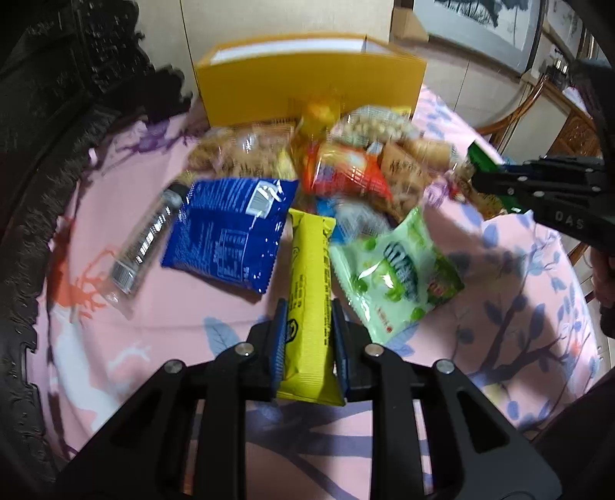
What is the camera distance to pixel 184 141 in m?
0.308

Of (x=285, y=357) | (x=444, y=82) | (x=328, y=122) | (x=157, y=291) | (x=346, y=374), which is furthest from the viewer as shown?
(x=444, y=82)

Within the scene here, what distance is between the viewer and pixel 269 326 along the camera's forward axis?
0.311 ft

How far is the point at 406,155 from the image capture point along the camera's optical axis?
22.1cm

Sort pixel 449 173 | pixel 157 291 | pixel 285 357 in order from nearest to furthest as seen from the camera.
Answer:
pixel 285 357 < pixel 157 291 < pixel 449 173

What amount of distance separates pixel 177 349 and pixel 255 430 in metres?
0.088

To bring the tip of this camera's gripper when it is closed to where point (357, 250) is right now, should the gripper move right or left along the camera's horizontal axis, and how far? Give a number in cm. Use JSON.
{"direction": "right", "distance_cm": 3.9}

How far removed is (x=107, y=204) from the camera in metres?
0.248

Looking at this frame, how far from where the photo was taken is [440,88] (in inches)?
21.19

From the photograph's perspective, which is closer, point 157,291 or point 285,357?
point 285,357

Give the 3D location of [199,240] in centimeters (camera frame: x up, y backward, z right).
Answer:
(0.3, -18.7, -9.2)

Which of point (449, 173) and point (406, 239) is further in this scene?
point (449, 173)

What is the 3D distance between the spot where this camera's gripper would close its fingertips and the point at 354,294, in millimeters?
55

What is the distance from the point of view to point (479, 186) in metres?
0.145

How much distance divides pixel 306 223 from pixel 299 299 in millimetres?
63

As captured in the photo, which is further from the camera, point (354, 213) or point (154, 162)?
point (154, 162)

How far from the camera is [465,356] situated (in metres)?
0.151

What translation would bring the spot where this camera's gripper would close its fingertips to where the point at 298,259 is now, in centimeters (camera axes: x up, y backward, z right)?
(2.7, -0.3, -0.4)

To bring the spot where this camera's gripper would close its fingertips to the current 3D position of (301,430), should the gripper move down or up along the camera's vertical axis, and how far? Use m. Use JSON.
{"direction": "down", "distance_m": 0.096}

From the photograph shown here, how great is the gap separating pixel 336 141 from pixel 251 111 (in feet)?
0.428

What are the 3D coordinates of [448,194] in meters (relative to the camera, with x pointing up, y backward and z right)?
(0.062, -0.249, 0.174)

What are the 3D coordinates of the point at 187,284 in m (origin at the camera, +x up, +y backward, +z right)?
(-0.035, -0.189, -0.106)

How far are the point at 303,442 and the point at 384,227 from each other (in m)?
0.188

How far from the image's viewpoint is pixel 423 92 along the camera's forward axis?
0.422 m

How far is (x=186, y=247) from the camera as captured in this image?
0.189 m

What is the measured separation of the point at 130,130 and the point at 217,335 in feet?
1.582

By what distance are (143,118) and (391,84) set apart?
0.497 metres
